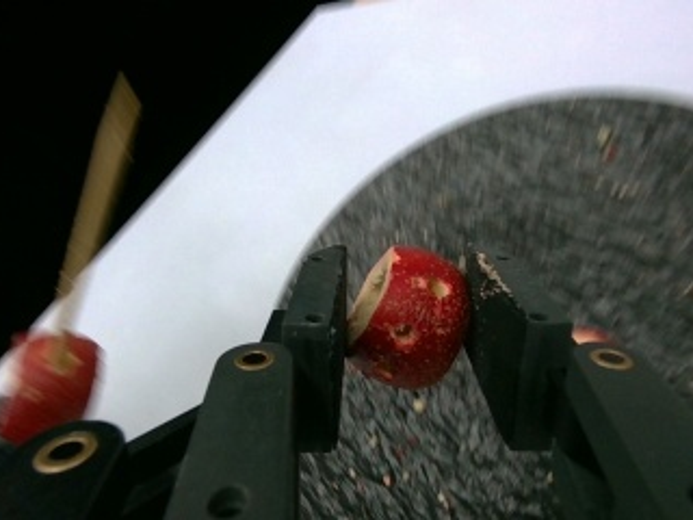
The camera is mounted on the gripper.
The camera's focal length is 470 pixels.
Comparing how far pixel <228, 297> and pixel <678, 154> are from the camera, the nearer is pixel <678, 154>.
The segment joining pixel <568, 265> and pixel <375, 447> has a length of 9.8 cm.
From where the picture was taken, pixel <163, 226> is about 44.5 cm away.
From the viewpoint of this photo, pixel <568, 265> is 16.8 cm away.
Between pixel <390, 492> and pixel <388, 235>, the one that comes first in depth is pixel <390, 492>.
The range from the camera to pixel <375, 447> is 17.2 cm.
